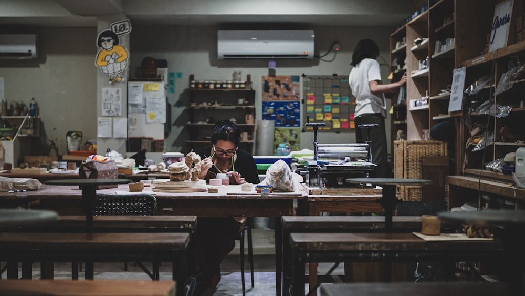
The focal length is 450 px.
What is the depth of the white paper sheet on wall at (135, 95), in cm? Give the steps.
Edge pixels: (135, 84), (135, 104)
Real span ≈ 31.5 cm
Apparent span = 104 - 84 = 20 px
Depth = focal length × real span / apparent span = 450 × 31.5 / 20 = 708.8 cm
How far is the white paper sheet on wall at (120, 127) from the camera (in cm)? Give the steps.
Edge pixels: (120, 117), (120, 138)
Real span ≈ 33.1 cm
Apparent span = 138 - 117 = 21 px
Depth = focal length × real span / apparent span = 450 × 33.1 / 21 = 709.3 cm
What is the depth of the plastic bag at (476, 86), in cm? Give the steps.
Edge pixels: (466, 94), (491, 76)
Real span ≈ 28.1 cm
Apparent span = √((491 - 466)² + (94 - 76)²) = 31 px
Depth = focal length × real span / apparent span = 450 × 28.1 / 31 = 407.9 cm
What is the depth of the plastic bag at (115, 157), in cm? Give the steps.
Edge pixels: (106, 151), (123, 161)
Real span ≈ 22.7 cm
Apparent span = √((123 - 106)² + (161 - 151)²) = 20 px
Depth = focal length × real span / apparent span = 450 × 22.7 / 20 = 510.8 cm
